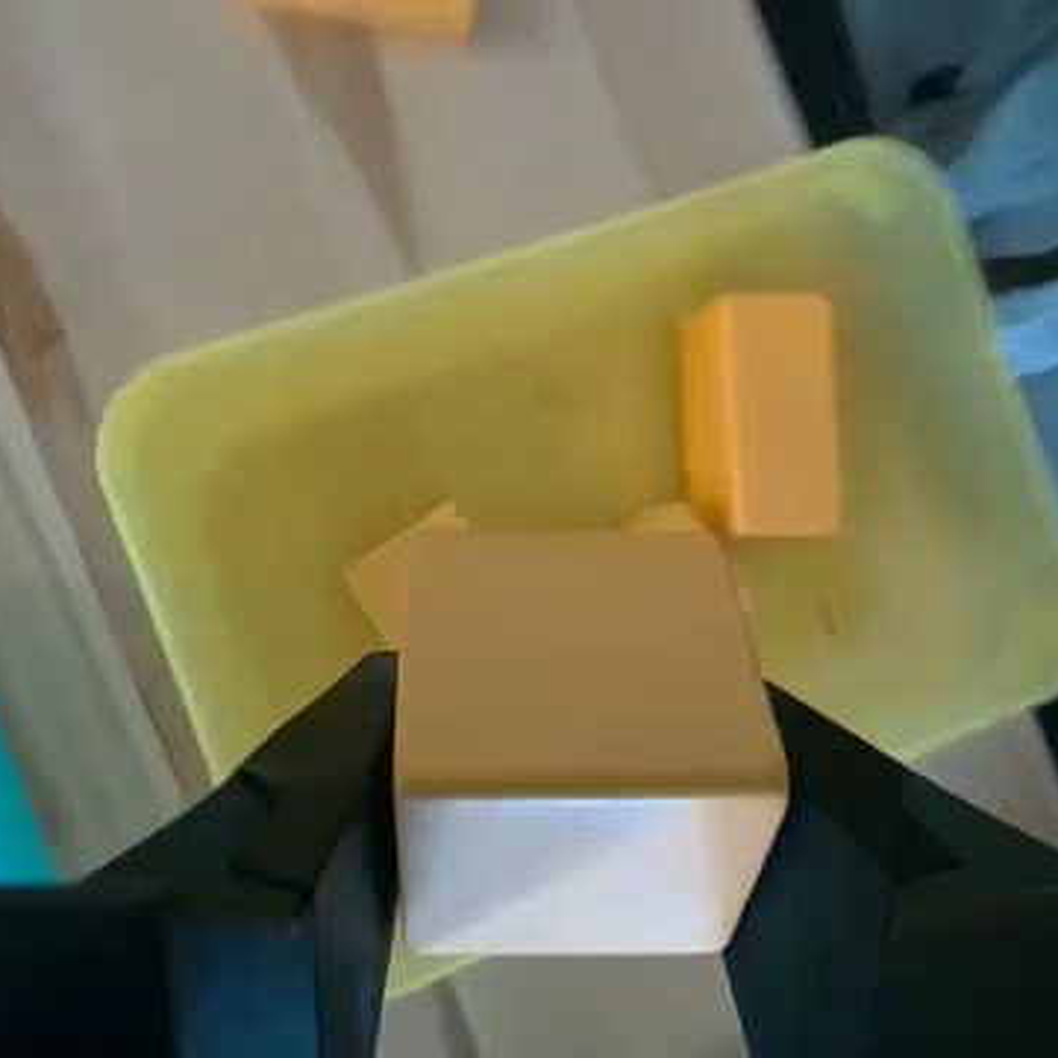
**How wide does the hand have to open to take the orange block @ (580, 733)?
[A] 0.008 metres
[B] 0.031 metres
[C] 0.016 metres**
[B]

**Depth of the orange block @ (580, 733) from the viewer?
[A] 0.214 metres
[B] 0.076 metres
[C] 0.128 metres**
[B]

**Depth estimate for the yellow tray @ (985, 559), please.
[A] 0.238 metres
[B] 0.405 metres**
[A]

